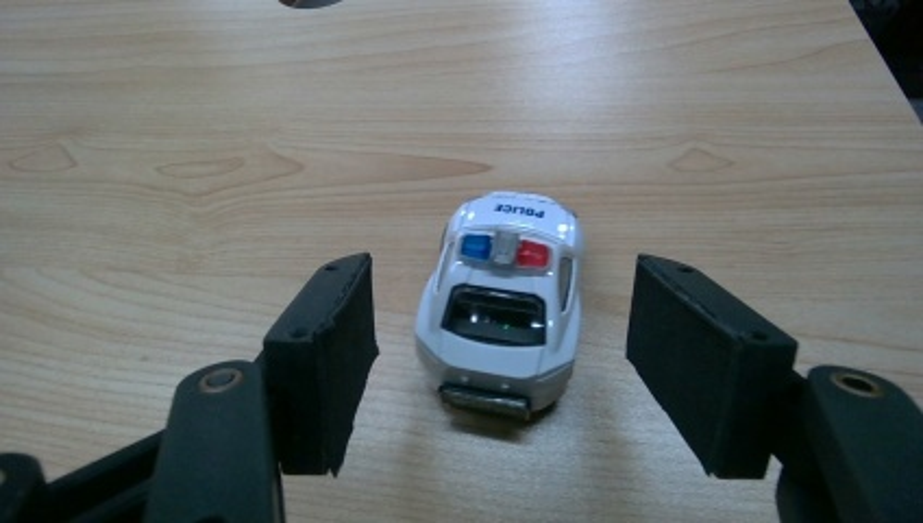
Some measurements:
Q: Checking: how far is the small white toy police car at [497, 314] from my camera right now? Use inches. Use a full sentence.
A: The small white toy police car at [497, 314] appears at a camera distance of 4.4 in.
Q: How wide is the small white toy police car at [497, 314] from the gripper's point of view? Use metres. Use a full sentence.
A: The width across the small white toy police car at [497, 314] works out to 0.040 m.
